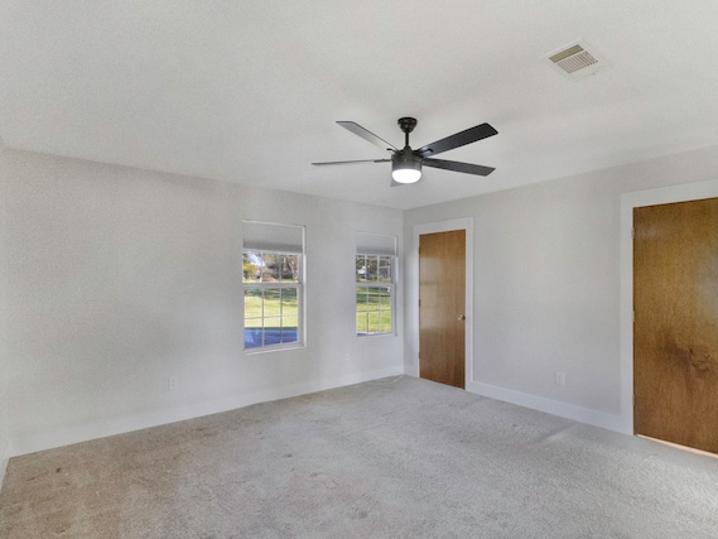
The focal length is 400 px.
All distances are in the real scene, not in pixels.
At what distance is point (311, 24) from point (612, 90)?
1.65 metres

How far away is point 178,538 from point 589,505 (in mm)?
2365

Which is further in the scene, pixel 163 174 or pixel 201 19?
pixel 163 174

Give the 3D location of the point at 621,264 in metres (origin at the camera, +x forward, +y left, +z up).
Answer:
(3.50, -2.38, 0.05)

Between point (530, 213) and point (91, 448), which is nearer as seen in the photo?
point (91, 448)

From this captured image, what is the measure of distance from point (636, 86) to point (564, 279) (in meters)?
2.24

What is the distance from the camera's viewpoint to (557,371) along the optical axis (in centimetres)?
398

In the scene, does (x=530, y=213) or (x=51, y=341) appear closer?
(x=51, y=341)

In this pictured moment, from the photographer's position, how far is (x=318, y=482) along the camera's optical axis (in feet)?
8.78

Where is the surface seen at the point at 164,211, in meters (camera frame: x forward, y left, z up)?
(3.90, 1.87, 0.56)

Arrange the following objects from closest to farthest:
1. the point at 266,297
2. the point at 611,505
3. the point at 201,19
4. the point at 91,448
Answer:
the point at 201,19 → the point at 611,505 → the point at 91,448 → the point at 266,297

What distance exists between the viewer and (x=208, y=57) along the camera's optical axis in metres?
1.89

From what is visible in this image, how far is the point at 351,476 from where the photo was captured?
275cm

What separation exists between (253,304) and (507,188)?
3.15m

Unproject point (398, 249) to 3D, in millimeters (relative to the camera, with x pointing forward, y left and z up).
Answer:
(5747, -573, 293)

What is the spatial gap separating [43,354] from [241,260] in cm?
183

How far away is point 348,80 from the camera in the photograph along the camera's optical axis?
6.84 ft

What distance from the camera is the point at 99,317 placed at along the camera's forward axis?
3.56 metres

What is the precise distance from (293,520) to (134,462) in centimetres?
151

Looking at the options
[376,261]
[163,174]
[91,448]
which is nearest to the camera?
[91,448]

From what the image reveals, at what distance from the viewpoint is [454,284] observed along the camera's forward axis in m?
5.01

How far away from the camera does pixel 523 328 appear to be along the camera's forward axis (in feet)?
14.1

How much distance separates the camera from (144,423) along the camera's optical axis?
373 centimetres
